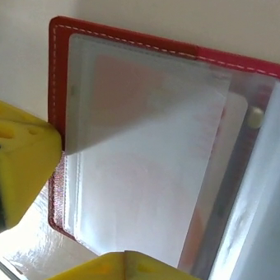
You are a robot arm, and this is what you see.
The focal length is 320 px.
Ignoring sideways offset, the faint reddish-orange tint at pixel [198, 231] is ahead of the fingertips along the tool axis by 0.8 inches.
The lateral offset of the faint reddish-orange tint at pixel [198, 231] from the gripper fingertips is 1.0 inches right.
